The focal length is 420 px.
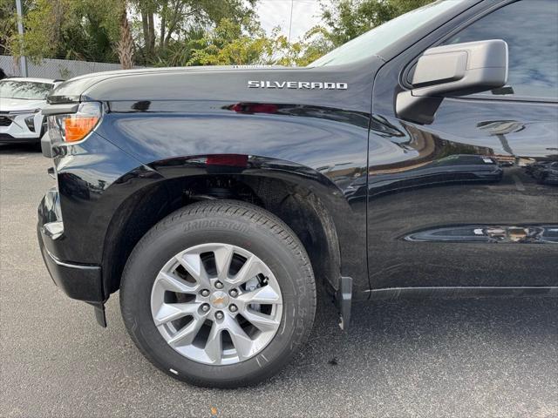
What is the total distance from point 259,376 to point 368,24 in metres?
16.0

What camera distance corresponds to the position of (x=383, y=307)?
280 centimetres

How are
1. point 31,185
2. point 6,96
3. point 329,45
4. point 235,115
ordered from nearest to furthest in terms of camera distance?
point 235,115
point 31,185
point 6,96
point 329,45

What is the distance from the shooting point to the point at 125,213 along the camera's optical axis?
6.23 feet

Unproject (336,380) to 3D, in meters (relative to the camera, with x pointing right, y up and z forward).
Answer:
(0.29, -0.85, 2.10)

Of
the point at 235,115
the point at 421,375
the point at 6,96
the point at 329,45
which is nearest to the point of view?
the point at 235,115

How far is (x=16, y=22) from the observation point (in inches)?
527

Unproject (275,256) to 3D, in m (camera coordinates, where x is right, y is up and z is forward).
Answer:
(-0.01, -0.21, 1.83)

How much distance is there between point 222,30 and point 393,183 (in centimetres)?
1103

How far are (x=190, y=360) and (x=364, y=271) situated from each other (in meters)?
0.89

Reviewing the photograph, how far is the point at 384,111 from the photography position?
1.81m

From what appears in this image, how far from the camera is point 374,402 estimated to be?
1.96 meters

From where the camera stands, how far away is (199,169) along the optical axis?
1.78 m

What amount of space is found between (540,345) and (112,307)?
2570mm

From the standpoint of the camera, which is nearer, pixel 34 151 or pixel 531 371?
pixel 531 371

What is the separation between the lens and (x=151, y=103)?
5.82 feet

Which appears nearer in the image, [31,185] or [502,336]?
[502,336]

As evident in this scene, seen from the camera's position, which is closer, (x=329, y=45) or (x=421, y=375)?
(x=421, y=375)

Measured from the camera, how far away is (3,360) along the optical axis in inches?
85.5

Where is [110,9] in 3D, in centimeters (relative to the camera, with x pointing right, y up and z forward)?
(-456, 541, 1149)

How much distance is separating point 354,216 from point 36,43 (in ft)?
46.1

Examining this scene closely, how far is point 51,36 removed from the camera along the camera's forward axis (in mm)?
13156

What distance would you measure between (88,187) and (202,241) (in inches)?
20.7
